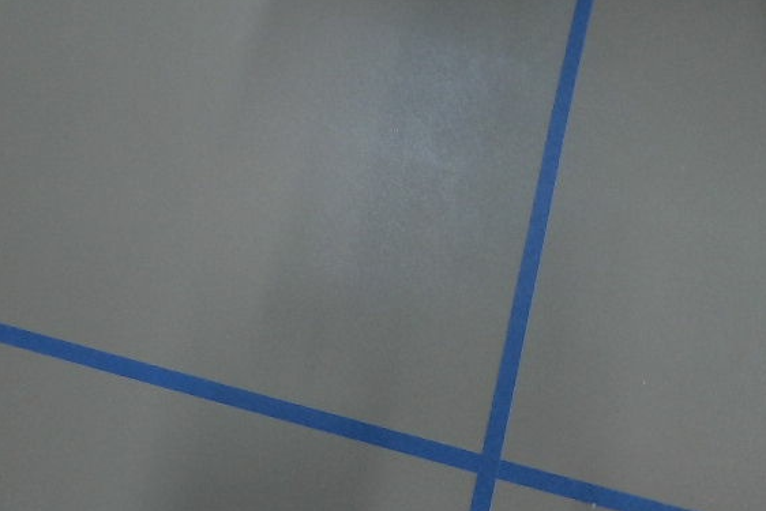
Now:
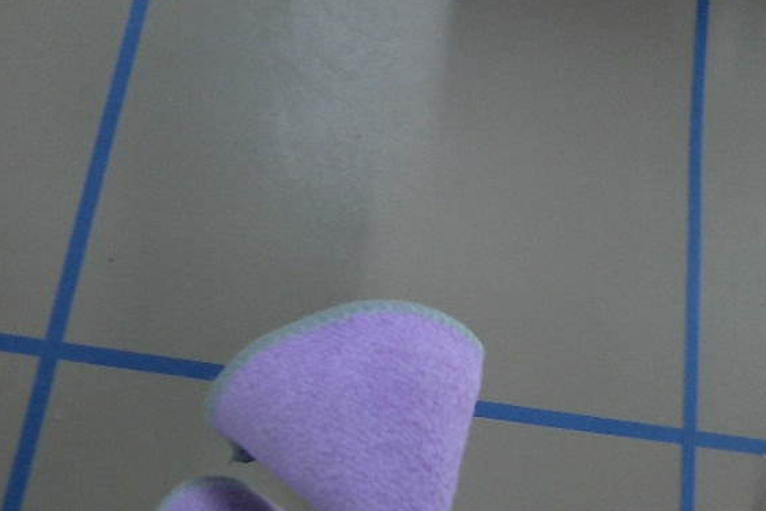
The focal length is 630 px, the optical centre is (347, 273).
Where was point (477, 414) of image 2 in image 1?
[223, 401]
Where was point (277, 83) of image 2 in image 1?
[79, 30]
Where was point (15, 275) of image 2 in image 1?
out of view
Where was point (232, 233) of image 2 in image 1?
out of view
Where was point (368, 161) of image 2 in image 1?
[158, 114]
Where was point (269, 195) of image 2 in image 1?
[44, 142]
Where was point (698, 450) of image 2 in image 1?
[498, 484]
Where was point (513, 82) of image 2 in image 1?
[341, 38]
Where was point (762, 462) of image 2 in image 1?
out of view
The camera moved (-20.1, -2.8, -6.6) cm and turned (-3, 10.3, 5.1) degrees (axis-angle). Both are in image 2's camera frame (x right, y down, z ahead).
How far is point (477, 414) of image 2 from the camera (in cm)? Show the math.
In image 1: (223, 401)
Lens distortion: small
Without the rotation = (223, 401) rotated by (3, -10.3, -5.1) degrees = (113, 389)
Disparity in x = 113 - 477 = -364 px
Pixels from centre = 113 - 347 = -234 px
Depth = (focal length * move right - pixels from centre * move ahead) / disparity = (630 * (-20.1) - (-234) * (-6.6)) / (-364) = (-12663 - 1544.4) / (-364) = -14207.4 / (-364) = 39.0 cm
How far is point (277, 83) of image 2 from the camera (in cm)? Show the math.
In image 1: (79, 30)
Lens distortion: small
Without the rotation = (79, 30) rotated by (3, -10.3, -5.1) degrees = (-102, -3)
Disparity in x = -102 - 277 = -379 px
Pixels from centre = -102 - 347 = -449 px
Depth = (focal length * move right - pixels from centre * move ahead) / disparity = (630 * (-20.1) - (-449) * (-6.6)) / (-379) = (-12663 - 2963.4) / (-379) = -15626.4 / (-379) = 41.2 cm
